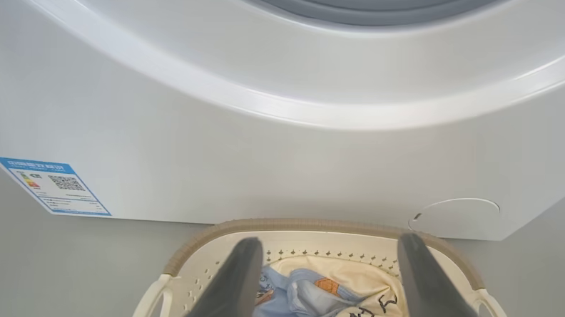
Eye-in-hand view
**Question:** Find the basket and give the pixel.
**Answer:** (311, 224)

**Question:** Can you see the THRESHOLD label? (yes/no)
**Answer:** no

